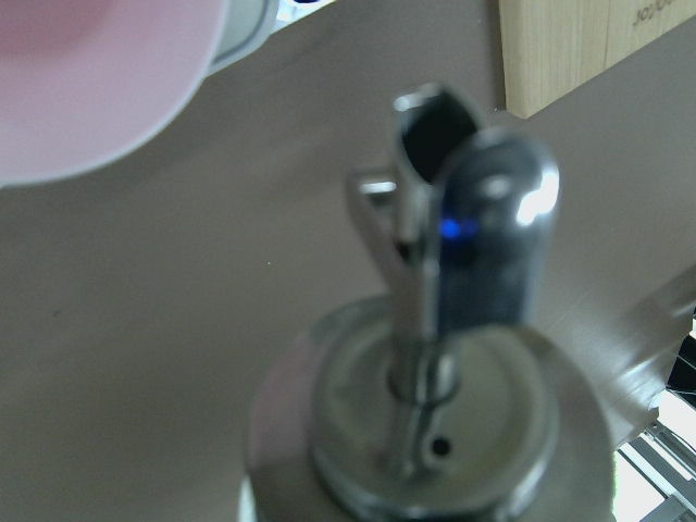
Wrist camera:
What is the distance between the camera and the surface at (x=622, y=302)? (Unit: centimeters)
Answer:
59.9
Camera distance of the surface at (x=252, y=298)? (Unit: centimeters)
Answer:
30.4
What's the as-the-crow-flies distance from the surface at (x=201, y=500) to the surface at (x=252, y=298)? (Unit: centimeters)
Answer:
20.9
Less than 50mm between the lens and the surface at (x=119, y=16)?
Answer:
No
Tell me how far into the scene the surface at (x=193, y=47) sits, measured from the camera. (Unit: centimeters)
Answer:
9.6
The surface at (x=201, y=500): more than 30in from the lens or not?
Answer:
No
